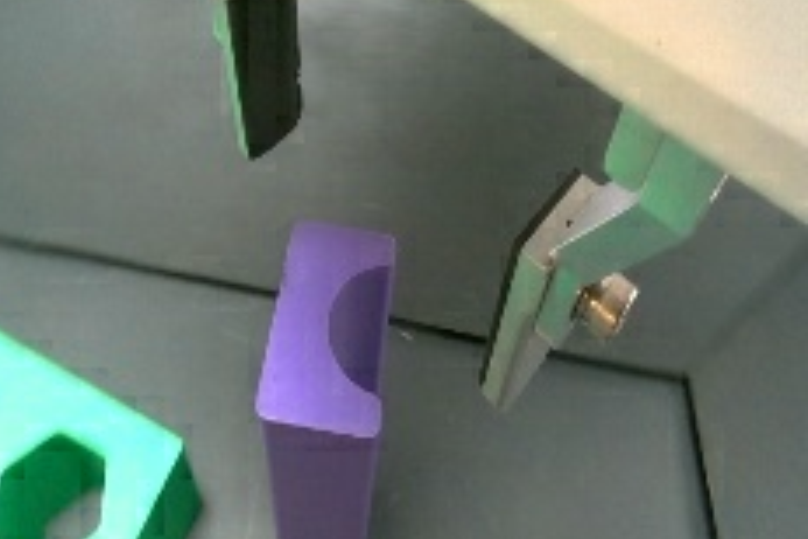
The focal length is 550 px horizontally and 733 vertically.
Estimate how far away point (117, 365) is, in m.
0.335
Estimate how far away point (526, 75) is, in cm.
31.5
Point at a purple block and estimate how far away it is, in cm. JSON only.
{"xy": [320, 407], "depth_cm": 15.4}
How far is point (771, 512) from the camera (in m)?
0.276
